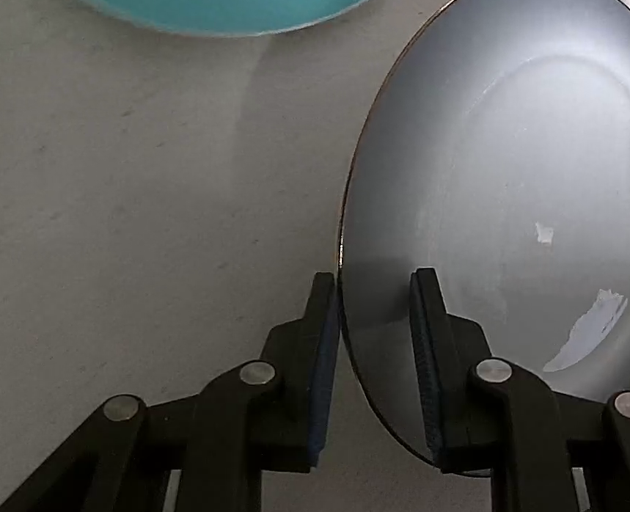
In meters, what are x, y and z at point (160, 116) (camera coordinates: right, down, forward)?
(-0.058, -0.048, 0.154)

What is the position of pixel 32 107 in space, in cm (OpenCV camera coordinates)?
(-10.4, -4.7, 13.5)

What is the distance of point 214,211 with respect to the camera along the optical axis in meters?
0.165

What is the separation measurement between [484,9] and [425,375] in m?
0.096

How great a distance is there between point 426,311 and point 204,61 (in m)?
0.123

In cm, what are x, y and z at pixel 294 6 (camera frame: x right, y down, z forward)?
(-1.0, -9.4, 15.4)

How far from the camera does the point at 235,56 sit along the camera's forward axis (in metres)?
0.160

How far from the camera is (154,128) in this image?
0.504 ft

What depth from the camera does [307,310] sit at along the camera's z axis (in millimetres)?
100

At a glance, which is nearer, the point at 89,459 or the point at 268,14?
the point at 89,459

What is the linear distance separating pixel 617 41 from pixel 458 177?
0.292 feet

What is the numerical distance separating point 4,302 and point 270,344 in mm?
112

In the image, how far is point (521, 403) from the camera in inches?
2.63

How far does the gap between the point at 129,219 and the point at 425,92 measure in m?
0.110

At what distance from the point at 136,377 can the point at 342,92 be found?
0.139 meters

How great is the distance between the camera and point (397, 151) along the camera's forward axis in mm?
106

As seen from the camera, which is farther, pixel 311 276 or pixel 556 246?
pixel 311 276

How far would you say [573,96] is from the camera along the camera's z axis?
0.128m

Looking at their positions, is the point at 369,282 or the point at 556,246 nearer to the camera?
the point at 369,282

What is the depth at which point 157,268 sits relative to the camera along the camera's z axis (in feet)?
0.522

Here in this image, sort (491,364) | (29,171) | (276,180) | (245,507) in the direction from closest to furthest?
1. (245,507)
2. (491,364)
3. (29,171)
4. (276,180)

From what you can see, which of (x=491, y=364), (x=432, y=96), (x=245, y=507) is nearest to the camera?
(x=245, y=507)

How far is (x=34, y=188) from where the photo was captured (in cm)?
13.9
